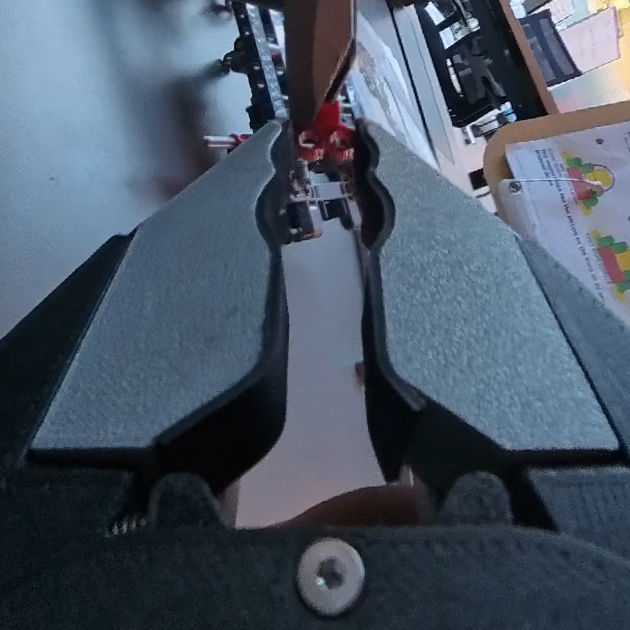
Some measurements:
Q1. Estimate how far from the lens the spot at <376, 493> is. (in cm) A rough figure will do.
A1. 24 cm from the camera.

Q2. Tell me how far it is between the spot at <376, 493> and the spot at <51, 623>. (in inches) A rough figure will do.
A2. Somewhere around 8 in.

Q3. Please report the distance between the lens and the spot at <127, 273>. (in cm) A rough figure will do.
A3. The spot at <127, 273> sits about 9 cm away.

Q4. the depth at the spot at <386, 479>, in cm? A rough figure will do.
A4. Approximately 30 cm.

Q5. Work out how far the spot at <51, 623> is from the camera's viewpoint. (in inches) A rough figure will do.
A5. It's about 2 in away.

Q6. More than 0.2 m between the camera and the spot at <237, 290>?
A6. no

